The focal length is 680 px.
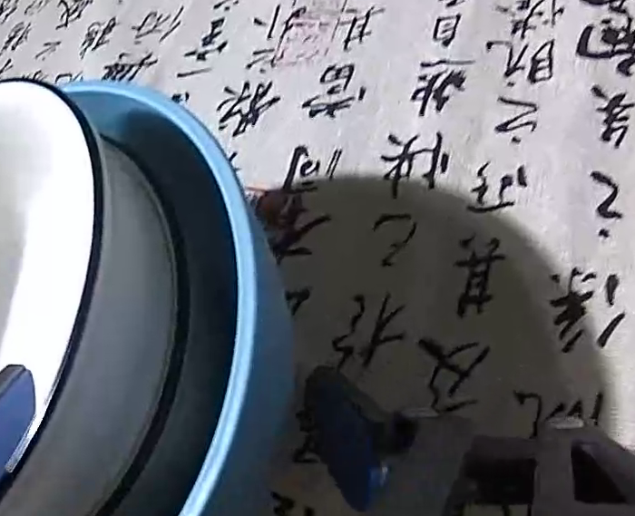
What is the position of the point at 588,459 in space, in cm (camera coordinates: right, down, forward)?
(3.9, 2.8, 8.7)

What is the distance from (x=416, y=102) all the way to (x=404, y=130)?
1.1 cm

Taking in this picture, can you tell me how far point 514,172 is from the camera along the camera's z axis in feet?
0.613

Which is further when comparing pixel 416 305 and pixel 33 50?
pixel 33 50

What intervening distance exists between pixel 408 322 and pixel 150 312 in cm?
8.5

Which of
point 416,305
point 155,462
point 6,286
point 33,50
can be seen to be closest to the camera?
point 155,462

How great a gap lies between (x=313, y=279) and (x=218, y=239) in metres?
0.071

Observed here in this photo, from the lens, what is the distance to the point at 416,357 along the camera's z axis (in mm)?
174

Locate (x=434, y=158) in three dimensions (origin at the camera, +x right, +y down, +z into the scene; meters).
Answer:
(0.035, -0.029, 0.199)

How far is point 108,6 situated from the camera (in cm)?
30.7

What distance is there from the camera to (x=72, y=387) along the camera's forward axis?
9.6 cm

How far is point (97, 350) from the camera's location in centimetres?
10.1

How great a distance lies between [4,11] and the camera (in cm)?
35.9

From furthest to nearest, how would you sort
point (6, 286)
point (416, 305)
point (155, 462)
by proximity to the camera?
point (416, 305), point (6, 286), point (155, 462)

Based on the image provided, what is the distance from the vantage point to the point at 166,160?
133 millimetres

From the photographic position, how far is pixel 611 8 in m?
0.196

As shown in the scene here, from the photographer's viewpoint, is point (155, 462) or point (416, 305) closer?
point (155, 462)

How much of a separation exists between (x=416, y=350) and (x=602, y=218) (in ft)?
0.202

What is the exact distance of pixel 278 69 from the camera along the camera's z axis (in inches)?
9.54

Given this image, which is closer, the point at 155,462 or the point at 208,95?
the point at 155,462

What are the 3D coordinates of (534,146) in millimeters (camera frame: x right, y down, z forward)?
(64, -31, 188)

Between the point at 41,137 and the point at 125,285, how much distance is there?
1.81 inches

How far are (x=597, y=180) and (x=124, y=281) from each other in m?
0.131
